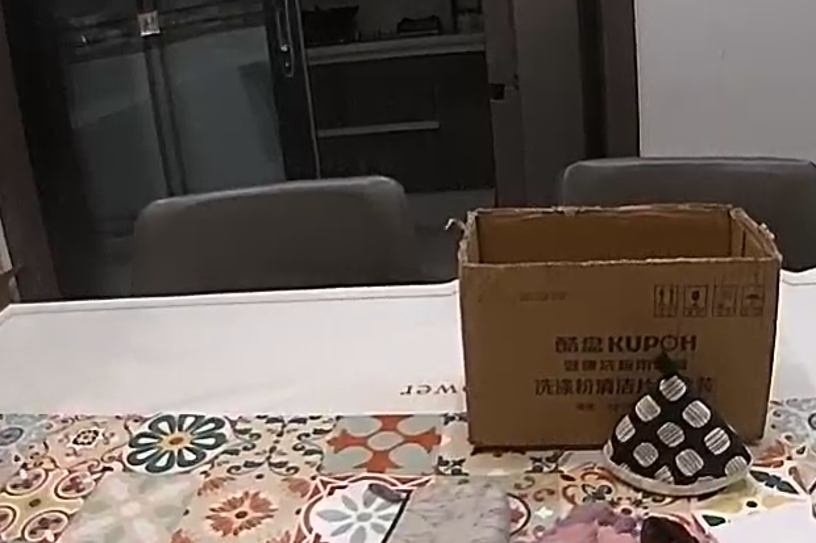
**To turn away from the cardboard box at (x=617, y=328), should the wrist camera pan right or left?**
Left.

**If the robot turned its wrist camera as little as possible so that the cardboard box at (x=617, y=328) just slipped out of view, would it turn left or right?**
Left.

